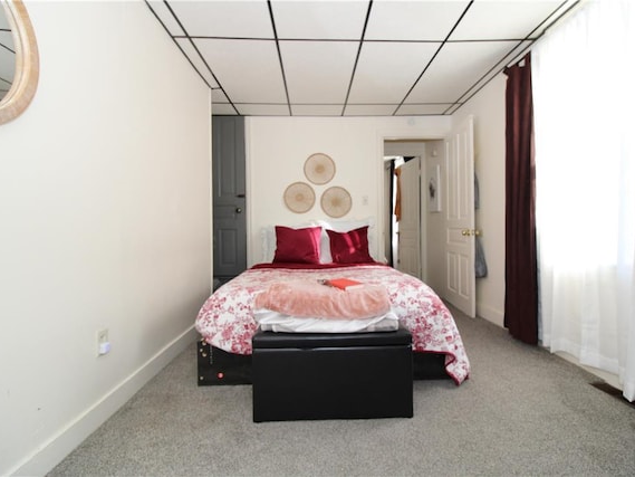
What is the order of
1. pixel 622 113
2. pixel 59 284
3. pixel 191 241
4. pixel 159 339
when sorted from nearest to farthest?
pixel 59 284, pixel 622 113, pixel 159 339, pixel 191 241

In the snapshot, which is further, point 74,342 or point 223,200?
point 223,200

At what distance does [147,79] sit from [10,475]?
2.02 meters

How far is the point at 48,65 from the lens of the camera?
1.33 m

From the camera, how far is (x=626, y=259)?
1660mm

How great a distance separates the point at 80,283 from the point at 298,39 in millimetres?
2092

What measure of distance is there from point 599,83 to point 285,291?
2.17 metres

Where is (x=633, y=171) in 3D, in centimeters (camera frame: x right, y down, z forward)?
(168, -36, 162)

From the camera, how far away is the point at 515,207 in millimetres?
2539

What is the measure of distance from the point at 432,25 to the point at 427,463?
254cm

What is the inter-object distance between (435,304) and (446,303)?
2.26 metres

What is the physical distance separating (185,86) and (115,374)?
2.17m

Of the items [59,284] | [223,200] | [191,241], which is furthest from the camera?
[223,200]

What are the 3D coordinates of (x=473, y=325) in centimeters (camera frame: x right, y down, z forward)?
(149, 83, 298)

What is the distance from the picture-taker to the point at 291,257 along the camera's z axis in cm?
319

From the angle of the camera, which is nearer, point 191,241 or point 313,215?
point 191,241

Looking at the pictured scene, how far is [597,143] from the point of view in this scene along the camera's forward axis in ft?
6.00

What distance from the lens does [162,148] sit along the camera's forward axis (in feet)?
7.33

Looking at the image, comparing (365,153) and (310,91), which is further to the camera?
(365,153)

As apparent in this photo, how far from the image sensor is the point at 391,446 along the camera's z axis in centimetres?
133

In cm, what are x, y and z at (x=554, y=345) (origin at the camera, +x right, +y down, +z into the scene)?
(164, 74, 214)

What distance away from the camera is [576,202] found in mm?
1990

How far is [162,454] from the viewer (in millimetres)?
1353
